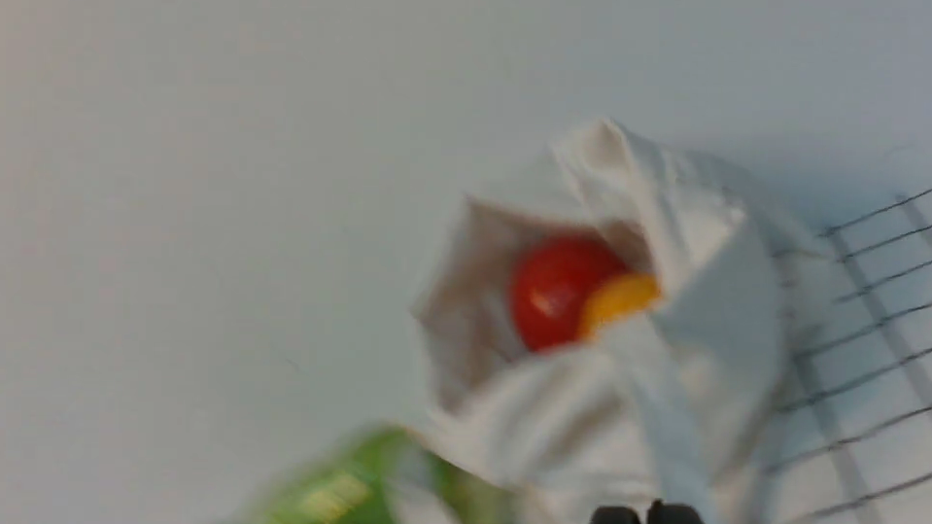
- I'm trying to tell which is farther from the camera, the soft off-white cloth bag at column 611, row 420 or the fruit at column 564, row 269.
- the fruit
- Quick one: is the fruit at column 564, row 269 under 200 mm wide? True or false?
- true
